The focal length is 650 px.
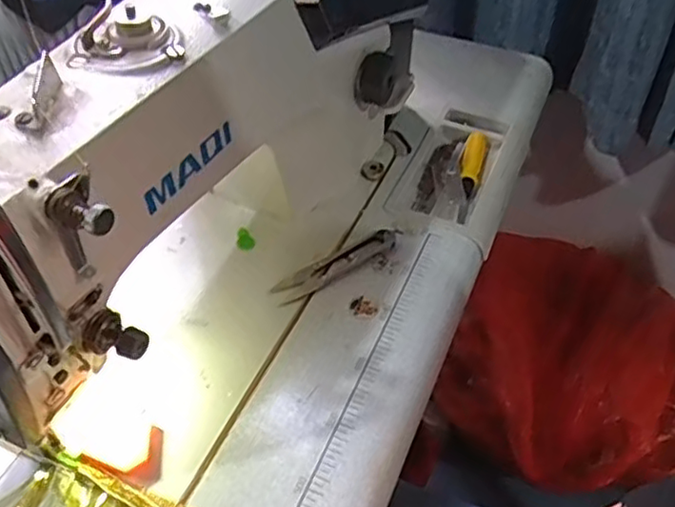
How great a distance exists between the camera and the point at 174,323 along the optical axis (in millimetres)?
511

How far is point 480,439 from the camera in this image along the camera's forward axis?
1.151 meters

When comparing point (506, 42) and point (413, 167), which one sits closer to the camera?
point (413, 167)

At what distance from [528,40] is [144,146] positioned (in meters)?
0.714

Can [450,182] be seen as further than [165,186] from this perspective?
Yes

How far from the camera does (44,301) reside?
284 mm

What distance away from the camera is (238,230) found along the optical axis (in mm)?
580

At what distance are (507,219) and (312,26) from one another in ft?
3.266

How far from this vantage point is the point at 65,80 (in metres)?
0.342

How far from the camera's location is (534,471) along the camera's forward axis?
0.976m

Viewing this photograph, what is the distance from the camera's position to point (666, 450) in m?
1.087

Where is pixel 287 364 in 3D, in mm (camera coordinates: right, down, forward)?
(-37, 82, 479)

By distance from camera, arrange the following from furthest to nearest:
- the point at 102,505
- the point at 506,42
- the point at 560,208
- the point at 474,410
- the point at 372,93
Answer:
the point at 560,208, the point at 474,410, the point at 506,42, the point at 372,93, the point at 102,505

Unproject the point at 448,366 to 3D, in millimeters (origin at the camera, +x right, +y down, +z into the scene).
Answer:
(195, 197, 1135)

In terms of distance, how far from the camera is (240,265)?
1.827 feet

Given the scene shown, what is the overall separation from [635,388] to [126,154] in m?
0.877

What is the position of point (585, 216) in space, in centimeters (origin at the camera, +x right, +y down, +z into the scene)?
(50.9, -7.5, 132.6)

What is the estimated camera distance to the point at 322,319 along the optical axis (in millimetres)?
511

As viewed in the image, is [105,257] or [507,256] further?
[507,256]

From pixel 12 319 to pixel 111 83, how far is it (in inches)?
5.11

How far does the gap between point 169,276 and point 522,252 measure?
2.778 feet

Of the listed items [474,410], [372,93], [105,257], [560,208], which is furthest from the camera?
[560,208]

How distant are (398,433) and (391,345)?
7.0 cm
